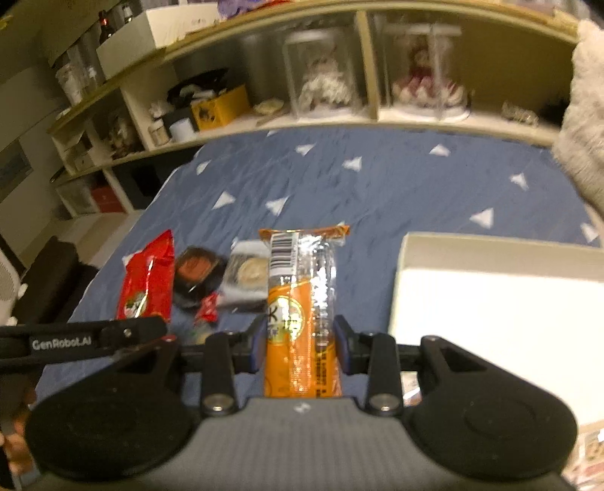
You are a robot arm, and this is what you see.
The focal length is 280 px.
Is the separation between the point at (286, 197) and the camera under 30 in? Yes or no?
Yes.
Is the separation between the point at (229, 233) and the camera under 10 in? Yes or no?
No.
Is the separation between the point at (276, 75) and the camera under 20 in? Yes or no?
No.
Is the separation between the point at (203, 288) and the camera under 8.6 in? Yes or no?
No.
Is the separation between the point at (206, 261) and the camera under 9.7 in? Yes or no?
No.
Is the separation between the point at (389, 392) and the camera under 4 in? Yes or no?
Yes.
